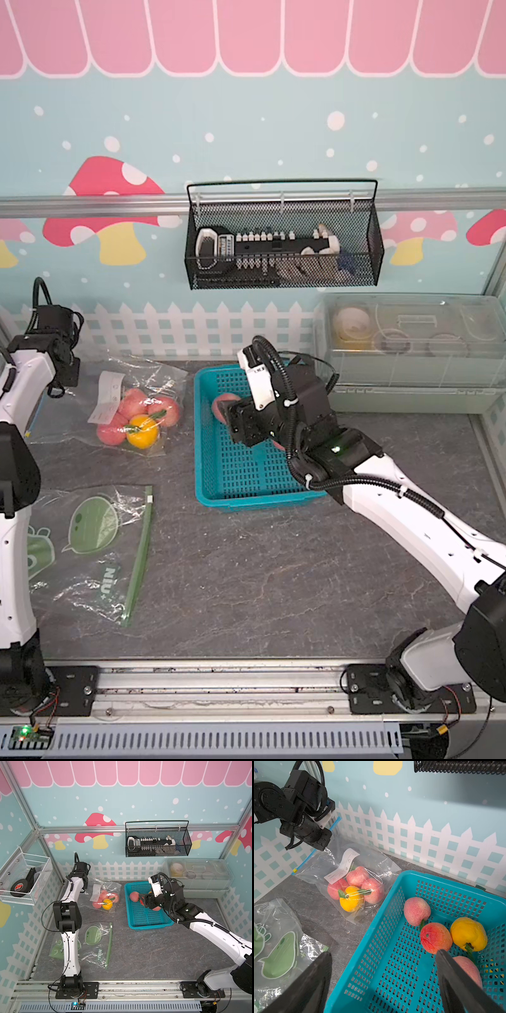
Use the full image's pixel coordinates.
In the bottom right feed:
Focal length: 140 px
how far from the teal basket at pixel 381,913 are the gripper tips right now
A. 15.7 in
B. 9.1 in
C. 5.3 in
B.
